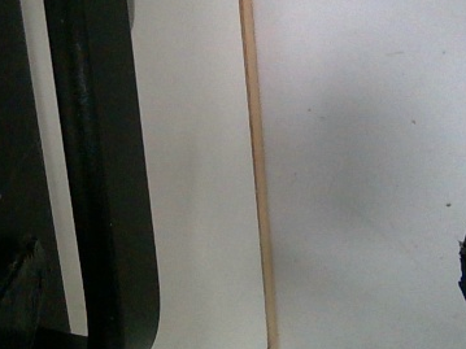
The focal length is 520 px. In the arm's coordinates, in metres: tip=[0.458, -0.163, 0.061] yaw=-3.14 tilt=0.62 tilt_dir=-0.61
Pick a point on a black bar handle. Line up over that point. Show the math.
Black bar handle: pixel (95, 73)
Spot straight below the gripper: (376, 133)
Error right in the image ≈ -0.015 m
Error up in the image ≈ 0.033 m
Image right, in the arm's axes = (cos(yaw), sin(yaw)) = (cos(-3.14), sin(-3.14)) = (-1.000, -0.002)
Image up, in the arm's axes = (-sin(yaw), cos(yaw)) = (0.002, -1.000)
Move = error right × image right + error up × image up = -0.015 × (-1.000, -0.002) + 0.033 × (0.002, -1.000) = (0.015, -0.033) m
New position = tip + move = (0.458, -0.163) + (0.015, -0.033) = (0.473, -0.196) m
Distance to move = √(0.015² + (-0.033)²) = 0.036 m
Lined up to begin with (within 0.02 m)? 0.036 ≥ 0.02, so no
